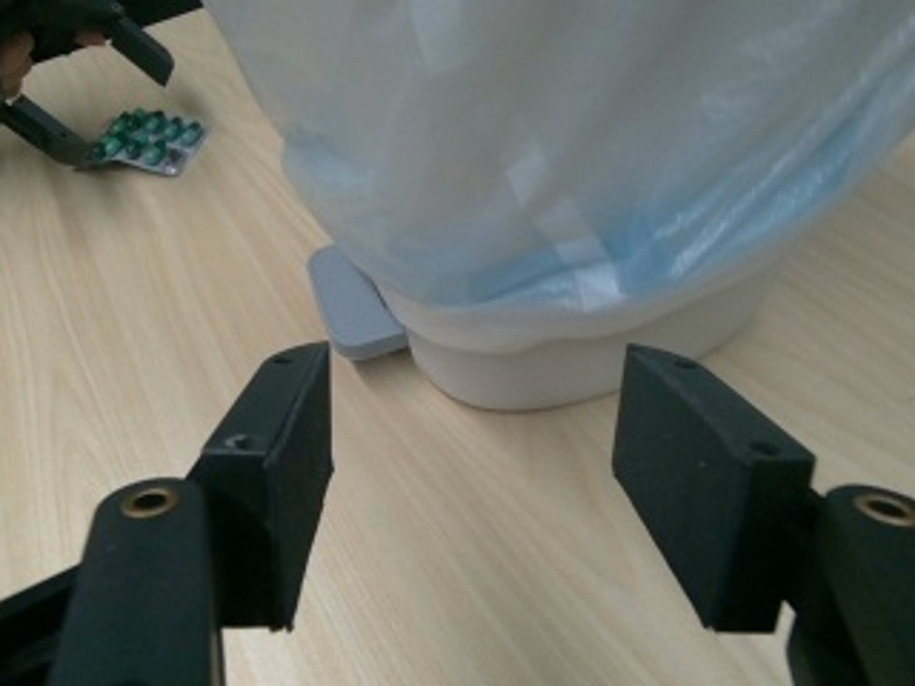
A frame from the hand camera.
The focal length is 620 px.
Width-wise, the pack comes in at 0.06 metres.
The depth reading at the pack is 0.42 metres.
